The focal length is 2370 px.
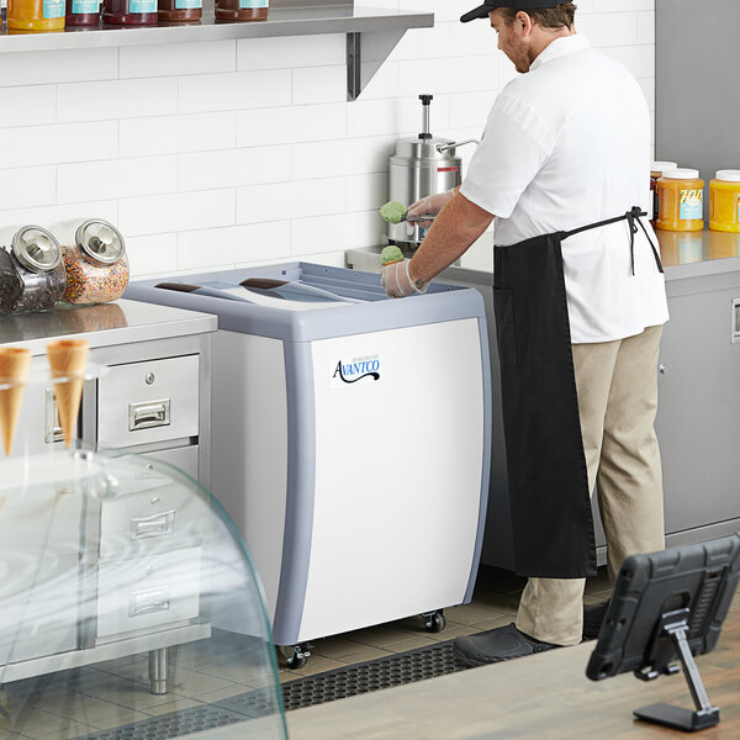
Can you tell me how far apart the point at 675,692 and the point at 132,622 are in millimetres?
695

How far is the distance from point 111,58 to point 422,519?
1390 mm

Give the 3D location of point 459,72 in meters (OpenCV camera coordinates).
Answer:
(0.27, -0.89, 7.10)

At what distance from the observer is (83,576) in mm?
2457

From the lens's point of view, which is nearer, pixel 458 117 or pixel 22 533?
pixel 22 533

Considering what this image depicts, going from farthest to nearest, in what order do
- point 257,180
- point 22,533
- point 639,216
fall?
point 257,180
point 639,216
point 22,533

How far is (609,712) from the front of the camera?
273 centimetres

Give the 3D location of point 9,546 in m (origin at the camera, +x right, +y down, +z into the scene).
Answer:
(-0.36, 0.18, 2.37)

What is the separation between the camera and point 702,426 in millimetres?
6673

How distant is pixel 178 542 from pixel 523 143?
289cm

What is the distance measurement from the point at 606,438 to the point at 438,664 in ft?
2.23

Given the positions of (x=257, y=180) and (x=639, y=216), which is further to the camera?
(x=257, y=180)

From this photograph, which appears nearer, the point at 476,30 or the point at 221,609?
the point at 221,609

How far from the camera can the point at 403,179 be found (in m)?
6.76

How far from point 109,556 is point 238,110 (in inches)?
158

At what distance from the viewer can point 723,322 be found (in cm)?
666

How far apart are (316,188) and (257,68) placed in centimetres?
46

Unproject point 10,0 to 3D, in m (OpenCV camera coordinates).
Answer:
(-0.79, -0.81, 5.21)

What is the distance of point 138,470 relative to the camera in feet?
8.11

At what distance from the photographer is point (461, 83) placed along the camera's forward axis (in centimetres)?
713

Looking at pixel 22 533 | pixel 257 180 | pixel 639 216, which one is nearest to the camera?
pixel 22 533

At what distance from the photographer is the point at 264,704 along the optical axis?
98.5 inches

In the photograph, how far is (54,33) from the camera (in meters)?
5.19
